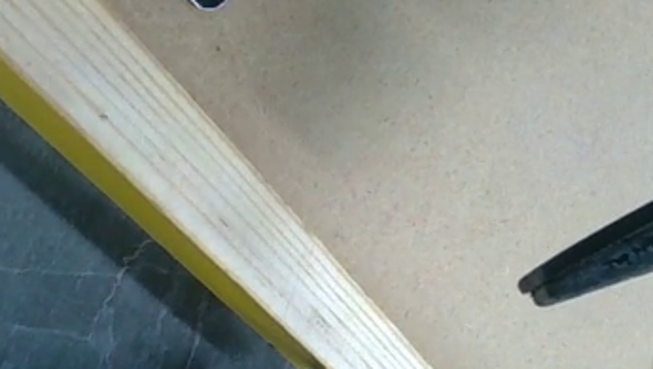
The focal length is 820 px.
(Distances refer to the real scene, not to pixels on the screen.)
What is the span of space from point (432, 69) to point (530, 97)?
0.097 ft

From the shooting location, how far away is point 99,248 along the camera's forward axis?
0.424 feet

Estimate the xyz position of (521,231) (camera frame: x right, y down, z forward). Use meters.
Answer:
(0.042, 0.011, 0.181)

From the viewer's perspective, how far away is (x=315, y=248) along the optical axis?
0.133 metres

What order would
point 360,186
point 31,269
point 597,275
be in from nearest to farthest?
point 597,275, point 31,269, point 360,186

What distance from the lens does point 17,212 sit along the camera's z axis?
0.120m

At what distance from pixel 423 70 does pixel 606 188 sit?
0.068 metres

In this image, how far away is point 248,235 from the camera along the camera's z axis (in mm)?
124

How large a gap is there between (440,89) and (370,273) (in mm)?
37

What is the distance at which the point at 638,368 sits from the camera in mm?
225

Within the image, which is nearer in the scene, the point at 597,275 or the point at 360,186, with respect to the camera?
the point at 597,275

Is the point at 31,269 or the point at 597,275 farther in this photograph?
the point at 31,269

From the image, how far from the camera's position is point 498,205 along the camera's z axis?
6.89 inches

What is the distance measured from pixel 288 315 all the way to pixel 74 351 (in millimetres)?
35

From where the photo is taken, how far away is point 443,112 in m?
0.160

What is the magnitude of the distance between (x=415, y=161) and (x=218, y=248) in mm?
51

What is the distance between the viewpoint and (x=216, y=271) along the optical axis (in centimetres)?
12.3

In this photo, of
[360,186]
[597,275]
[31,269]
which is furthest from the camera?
[360,186]

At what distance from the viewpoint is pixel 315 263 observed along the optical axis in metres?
0.134

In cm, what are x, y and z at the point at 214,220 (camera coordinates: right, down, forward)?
(-1.7, 0.5, 11.9)

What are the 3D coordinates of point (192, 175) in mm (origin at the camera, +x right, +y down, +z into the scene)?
(-19, -1, 116)

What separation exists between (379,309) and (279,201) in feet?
0.133
